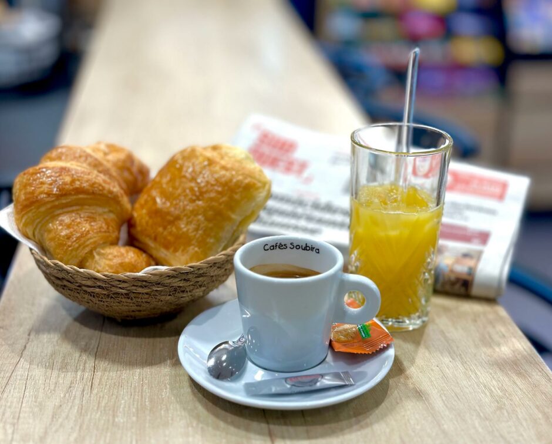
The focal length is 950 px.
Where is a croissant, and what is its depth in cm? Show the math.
Pixel: (82, 205)
Endpoints: (42, 158), (136, 271)
Span in pixels = sqrt((136 - 42)^2 + (271 - 158)^2) = 147 px
Physical span ≈ 10.7 cm
Depth = focal length * physical span / span in pixels = 950 * 10.7 / 147 = 69.1 cm
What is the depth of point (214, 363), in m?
0.648
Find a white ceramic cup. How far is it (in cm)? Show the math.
Pixel: (296, 302)
Endpoints: (253, 363), (333, 246)
Span in pixels = sqrt((333 - 253)^2 + (363 - 246)^2) = 142 px
Physical span ≈ 9.5 cm
Depth = focal length * physical span / span in pixels = 950 * 9.5 / 142 = 63.6 cm
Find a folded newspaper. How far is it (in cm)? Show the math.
Pixel: (327, 204)
Endpoints: (234, 140), (513, 244)
Span in pixels = sqrt((513 - 234)^2 + (244 - 140)^2) = 298 px
Physical span ≈ 27.1 cm
Depth = focal length * physical span / span in pixels = 950 * 27.1 / 298 = 86.4 cm
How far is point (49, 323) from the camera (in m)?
0.726
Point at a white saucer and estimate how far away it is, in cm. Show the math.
Pixel: (234, 389)
Endpoints: (178, 347), (373, 386)
Span in pixels = sqrt((373 - 178)^2 + (386 - 347)^2) = 199 px
Physical span ≈ 13.6 cm
Depth = focal length * physical span / span in pixels = 950 * 13.6 / 199 = 64.9 cm
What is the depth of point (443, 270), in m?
0.783
